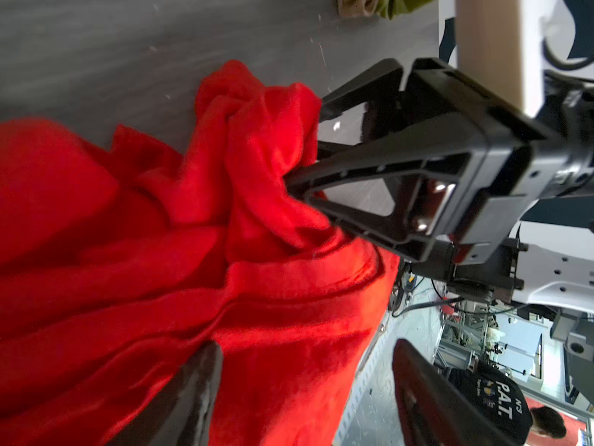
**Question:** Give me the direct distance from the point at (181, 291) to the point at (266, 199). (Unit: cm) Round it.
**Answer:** approx. 5 cm

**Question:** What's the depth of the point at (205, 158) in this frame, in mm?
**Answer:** approx. 109 mm

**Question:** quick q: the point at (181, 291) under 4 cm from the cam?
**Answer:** no

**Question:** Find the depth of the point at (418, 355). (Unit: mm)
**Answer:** approx. 83 mm

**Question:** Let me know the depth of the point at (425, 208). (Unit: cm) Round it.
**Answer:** approx. 11 cm

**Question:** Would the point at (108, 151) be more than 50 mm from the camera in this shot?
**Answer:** yes

